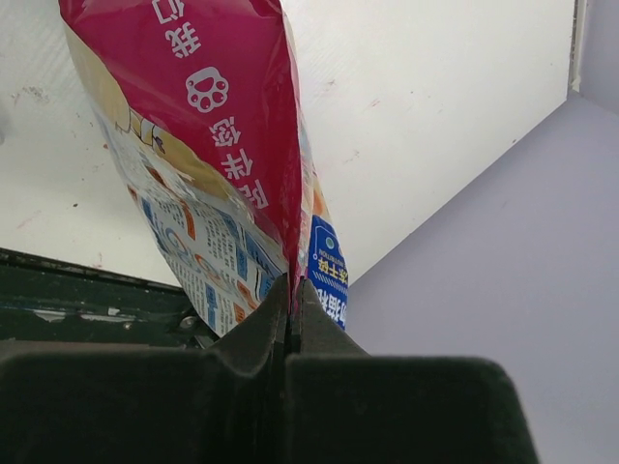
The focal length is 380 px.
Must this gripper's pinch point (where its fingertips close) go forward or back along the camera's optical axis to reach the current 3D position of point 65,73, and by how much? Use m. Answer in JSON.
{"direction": "forward", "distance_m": 0.153}

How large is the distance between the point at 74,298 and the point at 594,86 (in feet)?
3.104

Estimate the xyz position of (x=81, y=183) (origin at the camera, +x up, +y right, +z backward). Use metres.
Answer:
(0.054, -0.230, -0.376)

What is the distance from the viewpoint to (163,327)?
0.624 metres

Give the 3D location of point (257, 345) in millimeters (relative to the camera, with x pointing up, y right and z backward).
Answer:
(-24, -12, -82)

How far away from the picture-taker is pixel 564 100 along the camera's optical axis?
75.1cm

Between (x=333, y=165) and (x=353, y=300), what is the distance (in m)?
0.452

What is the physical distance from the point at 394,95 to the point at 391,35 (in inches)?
3.39

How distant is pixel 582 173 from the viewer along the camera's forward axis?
735 millimetres

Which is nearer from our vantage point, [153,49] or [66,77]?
[153,49]

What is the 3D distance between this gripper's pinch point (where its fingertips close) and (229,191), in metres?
0.053

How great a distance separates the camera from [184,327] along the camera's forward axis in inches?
25.30

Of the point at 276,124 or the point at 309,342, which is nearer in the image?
the point at 309,342

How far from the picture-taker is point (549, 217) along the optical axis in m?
0.745

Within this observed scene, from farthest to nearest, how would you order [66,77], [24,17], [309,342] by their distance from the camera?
1. [66,77]
2. [24,17]
3. [309,342]

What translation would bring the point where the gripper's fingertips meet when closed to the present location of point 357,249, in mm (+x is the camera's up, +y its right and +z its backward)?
(-8, 99, -623)

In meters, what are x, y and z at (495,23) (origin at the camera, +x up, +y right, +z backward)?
(0.285, 0.246, -0.501)

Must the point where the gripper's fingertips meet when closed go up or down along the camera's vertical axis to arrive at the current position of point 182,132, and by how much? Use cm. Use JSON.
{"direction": "up", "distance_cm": 6.6}

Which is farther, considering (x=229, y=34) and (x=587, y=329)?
(x=587, y=329)

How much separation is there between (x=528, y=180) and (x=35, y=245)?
84.8cm

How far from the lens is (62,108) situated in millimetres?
319

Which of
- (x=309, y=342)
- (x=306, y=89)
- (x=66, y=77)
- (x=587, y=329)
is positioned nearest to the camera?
(x=309, y=342)

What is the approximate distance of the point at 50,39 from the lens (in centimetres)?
28.2

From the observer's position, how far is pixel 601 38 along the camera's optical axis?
0.607 meters

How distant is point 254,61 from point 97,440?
0.537ft

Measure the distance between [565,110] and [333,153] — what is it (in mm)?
573

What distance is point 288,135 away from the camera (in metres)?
0.155
